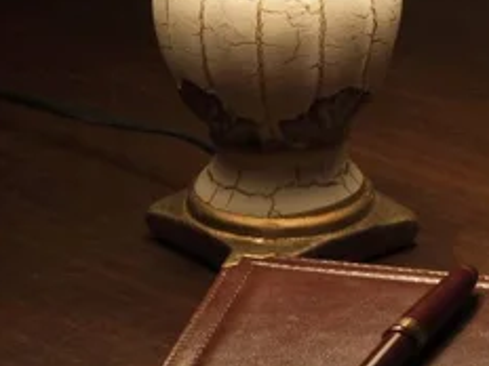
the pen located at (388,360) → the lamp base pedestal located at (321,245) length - 0.5 feet.
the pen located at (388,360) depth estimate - 4.2 feet.
